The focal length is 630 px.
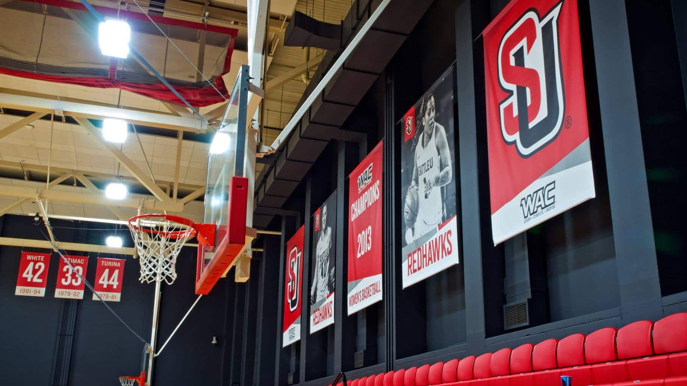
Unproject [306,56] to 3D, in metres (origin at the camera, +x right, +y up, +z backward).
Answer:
(-0.80, 2.96, -13.62)

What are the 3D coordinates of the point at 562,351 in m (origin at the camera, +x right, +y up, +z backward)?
(1.87, -1.36, -5.32)

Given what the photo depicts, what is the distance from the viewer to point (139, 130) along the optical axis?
16.9 m

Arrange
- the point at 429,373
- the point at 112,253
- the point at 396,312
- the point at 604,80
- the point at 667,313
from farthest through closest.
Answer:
1. the point at 112,253
2. the point at 396,312
3. the point at 429,373
4. the point at 604,80
5. the point at 667,313

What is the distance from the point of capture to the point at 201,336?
21907 mm

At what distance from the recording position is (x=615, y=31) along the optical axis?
540cm

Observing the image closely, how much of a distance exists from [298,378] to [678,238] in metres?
12.2

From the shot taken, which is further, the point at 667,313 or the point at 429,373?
the point at 429,373

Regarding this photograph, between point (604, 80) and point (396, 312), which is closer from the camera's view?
point (604, 80)

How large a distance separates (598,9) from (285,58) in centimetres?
930

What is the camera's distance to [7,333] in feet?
66.8

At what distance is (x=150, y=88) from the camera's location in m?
10.8

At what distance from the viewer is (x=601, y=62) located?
18.1ft

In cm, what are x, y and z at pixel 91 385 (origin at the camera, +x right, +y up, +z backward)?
(-816, -622, -2049)

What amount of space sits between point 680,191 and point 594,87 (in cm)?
190

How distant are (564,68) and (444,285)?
4132mm

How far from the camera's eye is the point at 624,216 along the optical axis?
16.5 feet

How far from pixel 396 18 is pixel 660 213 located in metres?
5.32

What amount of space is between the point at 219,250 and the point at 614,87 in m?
4.17

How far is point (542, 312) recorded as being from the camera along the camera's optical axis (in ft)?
21.8

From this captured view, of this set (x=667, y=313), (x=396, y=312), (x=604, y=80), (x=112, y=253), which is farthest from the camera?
(x=112, y=253)

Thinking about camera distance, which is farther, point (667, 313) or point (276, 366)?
point (276, 366)

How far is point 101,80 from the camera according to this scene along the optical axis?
1069 centimetres
